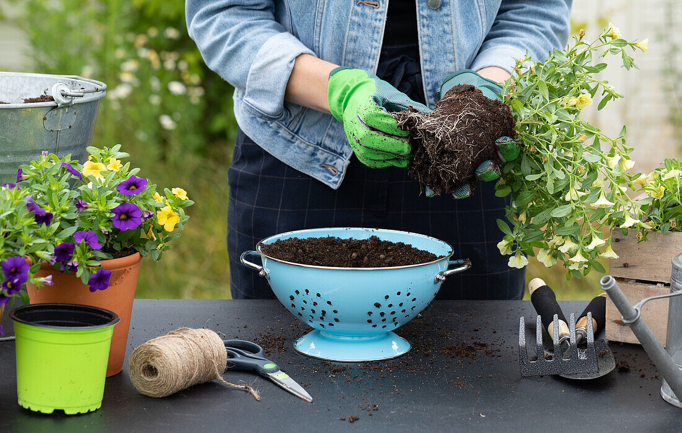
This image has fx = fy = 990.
How far should the jaws open to grab the ball of jute twine at [180, 362]? around 0.067 m
Would you mind estimating how wide the green plastic plant pot at [61, 355] is? around 0.115 m
How wide must the gripper open to fit around the green gardening glove at [502, 142]? around 0.129 m
For the terracotta flower pot at [97, 298], is its width over 0.11 m? Return a boolean. true
